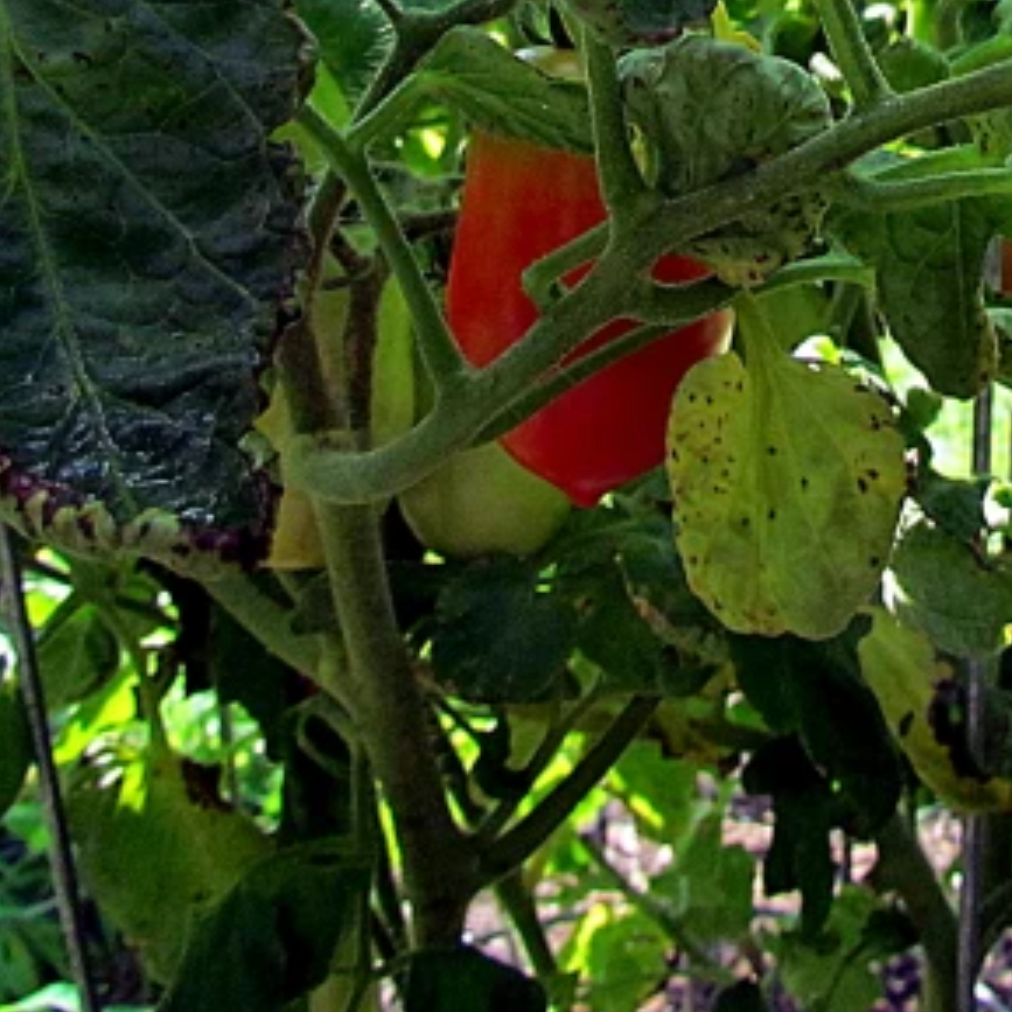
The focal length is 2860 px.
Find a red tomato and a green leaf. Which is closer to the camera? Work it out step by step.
Red tomato: pixel (502, 313), depth ≈ 53.7 cm
Green leaf: pixel (54, 145), depth ≈ 35.9 cm
Depths: 35.9 < 53.7
Closer to the camera: green leaf
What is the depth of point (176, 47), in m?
0.367
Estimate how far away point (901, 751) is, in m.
0.625
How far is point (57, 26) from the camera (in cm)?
36.5
